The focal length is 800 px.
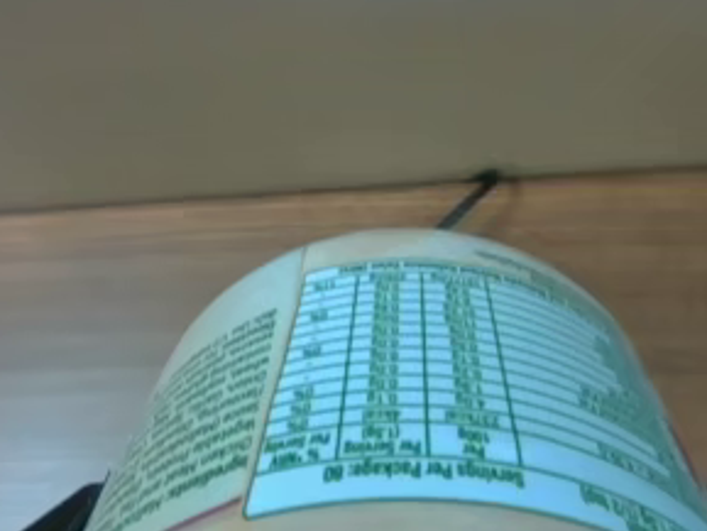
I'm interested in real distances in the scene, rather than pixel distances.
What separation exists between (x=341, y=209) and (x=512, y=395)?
347 mm

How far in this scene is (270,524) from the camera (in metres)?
0.06

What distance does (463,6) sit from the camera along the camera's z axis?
11.20 inches

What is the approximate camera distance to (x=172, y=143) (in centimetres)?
38.9

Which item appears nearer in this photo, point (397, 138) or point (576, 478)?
point (576, 478)

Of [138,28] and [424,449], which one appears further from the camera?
[138,28]

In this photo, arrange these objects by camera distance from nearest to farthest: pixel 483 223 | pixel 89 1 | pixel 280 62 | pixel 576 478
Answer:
pixel 576 478 < pixel 89 1 < pixel 280 62 < pixel 483 223

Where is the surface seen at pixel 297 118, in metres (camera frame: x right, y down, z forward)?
(-0.025, -0.067, 0.362)

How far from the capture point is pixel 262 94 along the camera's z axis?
1.131 ft

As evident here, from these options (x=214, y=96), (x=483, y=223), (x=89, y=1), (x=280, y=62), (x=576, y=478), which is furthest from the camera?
(x=483, y=223)

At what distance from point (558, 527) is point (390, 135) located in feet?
1.05

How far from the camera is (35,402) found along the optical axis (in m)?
0.41

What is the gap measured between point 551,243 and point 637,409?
311 mm

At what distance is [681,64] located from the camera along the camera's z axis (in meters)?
0.31

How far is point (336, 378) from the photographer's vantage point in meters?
0.07

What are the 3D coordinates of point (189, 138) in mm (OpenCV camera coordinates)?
(-77, -61, 383)

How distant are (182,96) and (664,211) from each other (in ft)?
0.76

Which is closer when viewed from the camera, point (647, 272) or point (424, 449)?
point (424, 449)

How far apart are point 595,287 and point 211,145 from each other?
19.6cm

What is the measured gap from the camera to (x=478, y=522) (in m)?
0.06

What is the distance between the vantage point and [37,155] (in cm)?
40.7

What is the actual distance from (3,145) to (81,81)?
0.08 m

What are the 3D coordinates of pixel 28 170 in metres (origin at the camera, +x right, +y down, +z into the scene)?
(-0.167, -0.050, 0.421)
